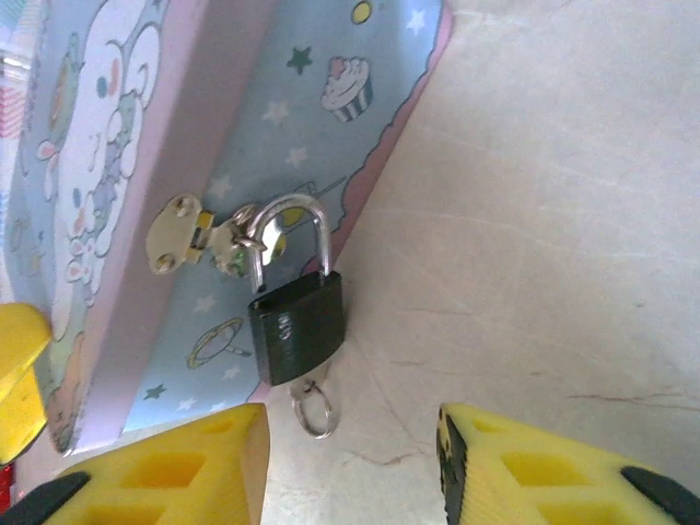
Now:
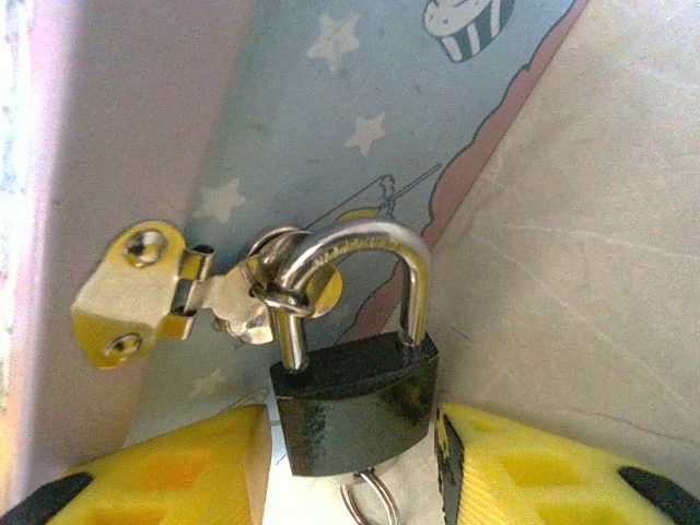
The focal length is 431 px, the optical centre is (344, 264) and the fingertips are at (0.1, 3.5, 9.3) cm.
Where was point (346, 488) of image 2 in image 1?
[299, 405]
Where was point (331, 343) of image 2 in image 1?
[282, 285]
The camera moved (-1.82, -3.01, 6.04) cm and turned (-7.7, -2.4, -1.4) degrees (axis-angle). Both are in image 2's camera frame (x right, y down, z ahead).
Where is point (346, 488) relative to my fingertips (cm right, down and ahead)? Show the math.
In image 1: (299, 405)
Lens distortion: small
With the camera's turn undone = (299, 405) rotated by (7.7, 2.4, 1.4) degrees = (316, 342)
Shift in y = 342 - 488 = -146 px
Pixels from centre = 342 - 264 = 78 px
Depth = (focal length × move down - pixels from centre × move ahead) / shift = (431 × (-3.01) - 78 × 6.04) / (-146) = (-1297.31 - 471.12) / (-146) = -1768.43 / (-146) = 12.1 cm
Right of the camera = (x - centre x) × depth / focal length = (346 - 344) × 12.1 / 431 = 0.1 cm
Down from the camera = (y - centre y) × depth / focal length = (488 - 264) × 12.1 / 431 = 6.3 cm
Offset = (right, down, depth) - fingertips = (0.1, 6.3, 12.1) - (0.1, 3.5, 9.3) = (0.0, 2.8, 2.8) cm
Between the fingers? no
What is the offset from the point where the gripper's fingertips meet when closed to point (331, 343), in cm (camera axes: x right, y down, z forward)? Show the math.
In image 1: (282, 285)
Lens distortion: small
With the camera's turn undone = (282, 285) rotated by (7.7, 2.4, 1.4) degrees = (300, 226)
Shift in y = 226 - 343 = -117 px
Pixels from centre = 226 - 264 = -38 px
Depth = (focal length × move down - pixels from centre × move ahead) / shift = (431 × (-3.01) - (-38) × 6.04) / (-117) = (-1297.31 - (-229.52)) / (-117) = -1067.79 / (-117) = 9.1 cm
Right of the camera = (x - centre x) × depth / focal length = (331 - 344) × 9.1 / 431 = -0.3 cm
Down from the camera = (y - centre y) × depth / focal length = (343 - 264) × 9.1 / 431 = 1.7 cm
Offset = (right, down, depth) - fingertips = (-0.3, 1.7, 9.1) - (0.1, 3.5, 9.3) = (-0.4, -1.8, -0.2) cm
Between the fingers? maybe
